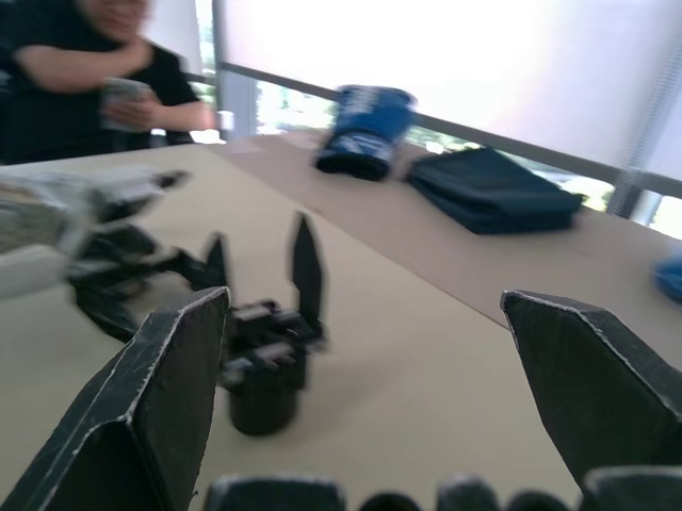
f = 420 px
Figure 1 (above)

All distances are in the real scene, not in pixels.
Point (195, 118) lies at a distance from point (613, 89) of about 98.5 cm.
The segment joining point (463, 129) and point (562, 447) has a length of 95.4 cm.
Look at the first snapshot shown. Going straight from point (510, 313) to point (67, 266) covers 31.8 cm.
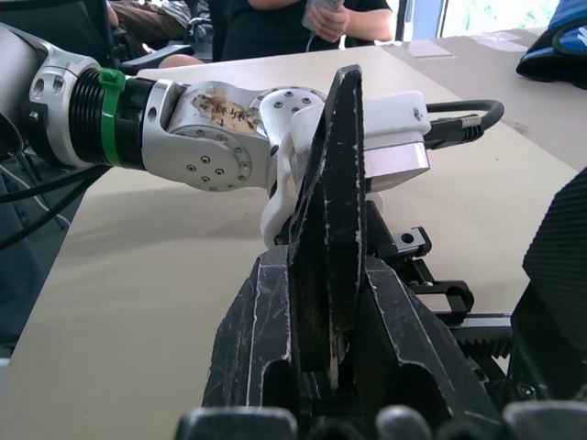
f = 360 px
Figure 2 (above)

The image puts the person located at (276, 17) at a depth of 101.7 cm.
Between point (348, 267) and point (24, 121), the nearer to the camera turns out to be point (348, 267).
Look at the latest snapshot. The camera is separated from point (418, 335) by 6.3 cm.
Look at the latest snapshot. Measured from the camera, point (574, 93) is 41.9 cm away.
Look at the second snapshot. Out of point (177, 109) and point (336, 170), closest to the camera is point (336, 170).
